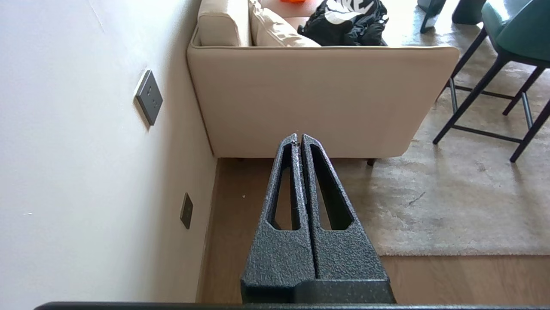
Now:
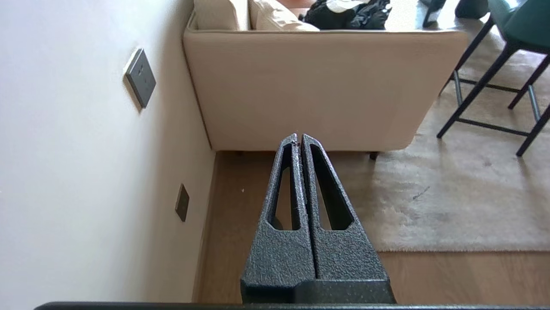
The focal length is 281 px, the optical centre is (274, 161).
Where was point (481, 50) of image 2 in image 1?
[478, 56]
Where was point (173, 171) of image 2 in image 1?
[178, 181]
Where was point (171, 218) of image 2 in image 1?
[176, 225]
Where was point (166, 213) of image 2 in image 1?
[171, 221]
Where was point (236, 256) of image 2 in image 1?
[237, 260]
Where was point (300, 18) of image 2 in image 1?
[299, 29]
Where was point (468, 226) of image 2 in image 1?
[462, 231]
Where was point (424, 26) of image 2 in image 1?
[422, 32]
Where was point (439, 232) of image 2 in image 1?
[434, 236]
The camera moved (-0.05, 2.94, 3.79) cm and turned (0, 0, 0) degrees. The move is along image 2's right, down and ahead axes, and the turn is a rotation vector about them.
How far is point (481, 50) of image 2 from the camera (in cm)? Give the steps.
In image 1: (478, 56)
Lens distortion: small
Without the rotation = (478, 56) rotated by (0, 0, 0) degrees = (478, 56)
Shift in y = 56 - 50 = 6 px, too small to triangulate
Depth by eye ≈ 192.1 cm
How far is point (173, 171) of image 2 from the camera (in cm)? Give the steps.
In image 1: (178, 181)
Lens distortion: small
Without the rotation = (178, 181) rotated by (0, 0, 0) degrees = (178, 181)
Shift in y = 181 - 171 = 10 px
Pixels from centre = 181 - 161 = 20 px
Depth = (focal length · move down - pixels from centre · move ahead) / shift = (281 · 2.94 - 20 · 3.79) / 10 = (826.14 - 75.8) / 10 = 750.34 / 10 = 75.0 cm
